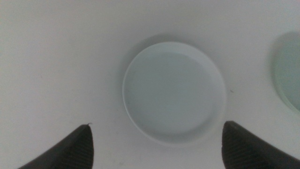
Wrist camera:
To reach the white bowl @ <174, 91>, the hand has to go right.
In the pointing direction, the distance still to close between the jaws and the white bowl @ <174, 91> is 25.3 centimetres.
